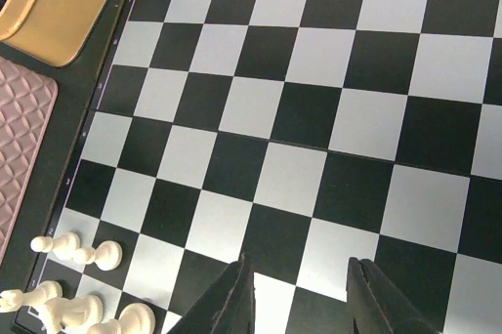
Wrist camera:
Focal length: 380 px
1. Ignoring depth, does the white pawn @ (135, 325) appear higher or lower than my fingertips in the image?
lower
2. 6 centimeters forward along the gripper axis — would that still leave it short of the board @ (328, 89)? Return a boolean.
true
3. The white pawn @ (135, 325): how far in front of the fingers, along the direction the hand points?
5.6 centimeters
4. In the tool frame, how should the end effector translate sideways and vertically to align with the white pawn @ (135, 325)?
7.9 centimeters to the left and 8.7 centimeters down
